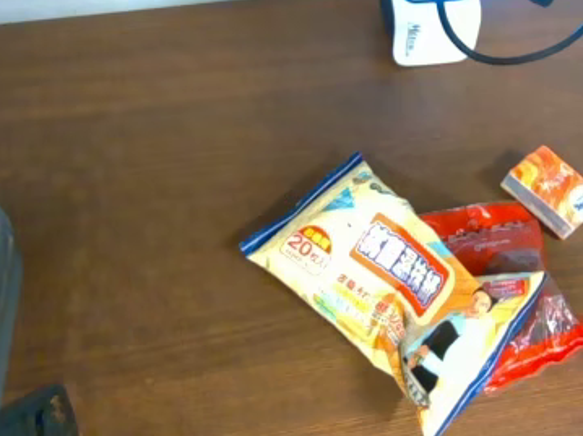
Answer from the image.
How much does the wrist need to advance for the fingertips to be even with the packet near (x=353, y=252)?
28.3 centimeters
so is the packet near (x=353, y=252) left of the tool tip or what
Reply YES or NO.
NO
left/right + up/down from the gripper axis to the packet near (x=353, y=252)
right by 1.2 centimeters, then down by 12.6 centimeters
